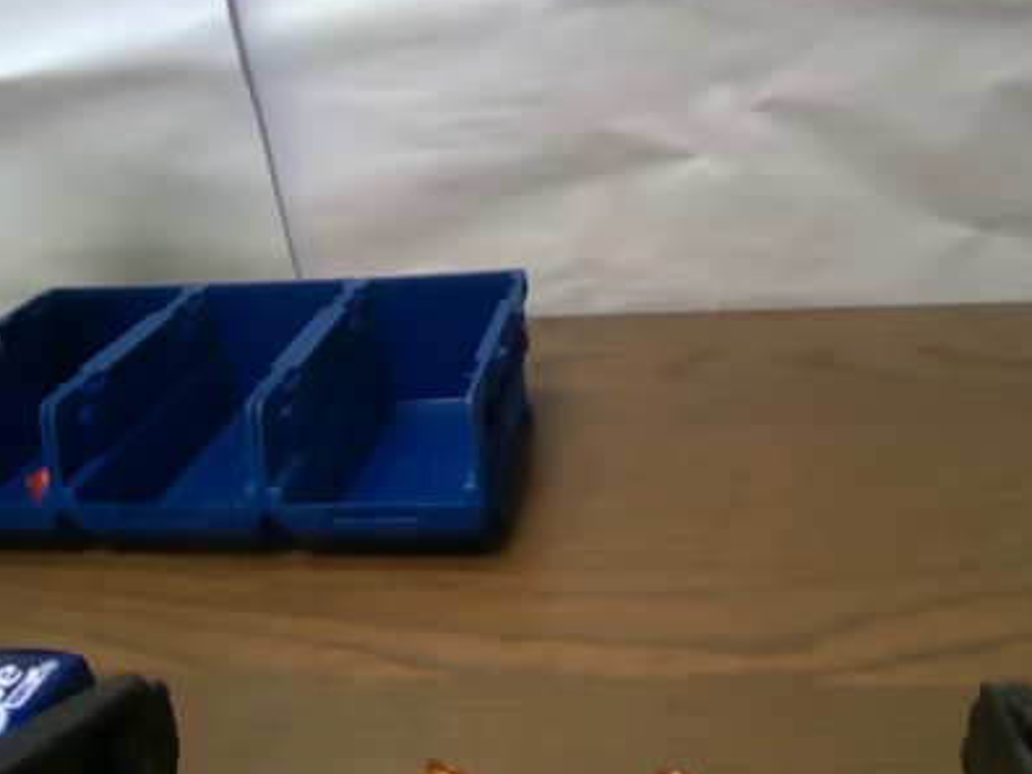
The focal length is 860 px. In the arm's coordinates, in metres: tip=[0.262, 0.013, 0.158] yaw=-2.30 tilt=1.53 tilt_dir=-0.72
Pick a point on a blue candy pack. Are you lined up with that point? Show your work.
Blue candy pack: at (24, 678)
Spot straight below the gripper: below the picture
Gap right in the picture: about -0.219 m
Gap up in the picture: about 0.145 m
Picture right, in the arm's axes = (cos(yaw), sin(yaw)) = (cos(-2.30), sin(-2.30)) = (-0.666, -0.746)
Picture up, in the arm's axes = (-sin(yaw), cos(yaw)) = (0.746, -0.666)
Move = gap right * picture right + gap up * picture up = -0.219 * (-0.666, -0.746) + 0.145 * (0.746, -0.666) = (0.254, 0.067) m
New position = tip + move = (0.262, 0.013) + (0.254, 0.067) = (0.516, 0.080) m
Distance to move = sqrt(0.254^2 + 0.067^2) = 0.263 m
Lined up (within 0.02 m)? 0.263 >= 0.02, so no
